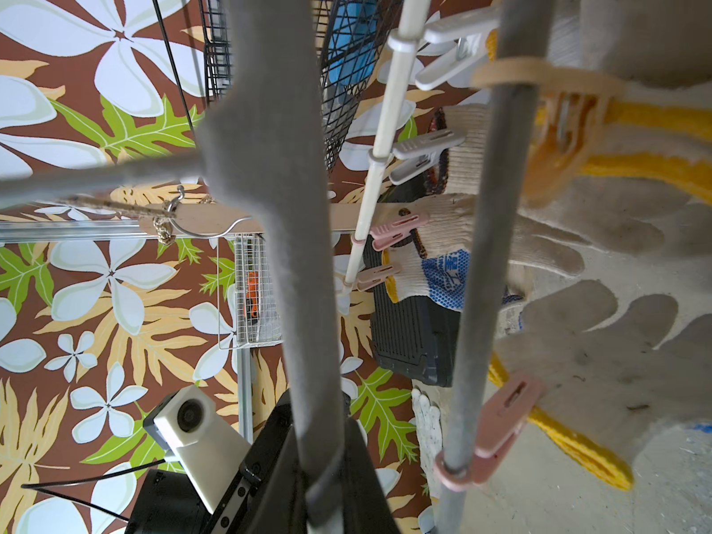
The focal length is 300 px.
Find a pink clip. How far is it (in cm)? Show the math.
Pixel: (390, 232)
Opposite edges: (373, 240), (424, 213)
Apparent size = √((424 - 373)² + (240 - 213)²) = 58 px
Real size ≈ 5.5 cm
Distance from the camera = focal length × real size / apparent size = 300 × 5.5 / 58 = 28.4 cm
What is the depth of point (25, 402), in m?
0.619
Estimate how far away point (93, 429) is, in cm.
62.8
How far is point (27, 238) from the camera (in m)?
0.684
